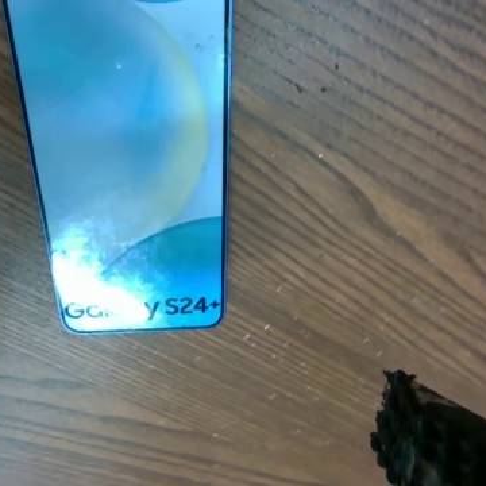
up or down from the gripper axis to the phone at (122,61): up
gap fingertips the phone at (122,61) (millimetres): 113
